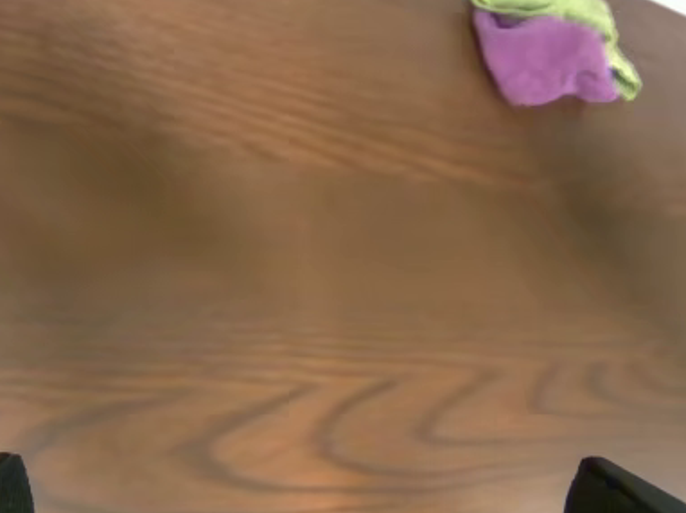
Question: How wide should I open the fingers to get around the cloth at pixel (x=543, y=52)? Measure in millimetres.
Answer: ~88 millimetres

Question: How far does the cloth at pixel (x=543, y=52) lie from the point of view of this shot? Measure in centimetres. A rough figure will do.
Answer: ~61 centimetres

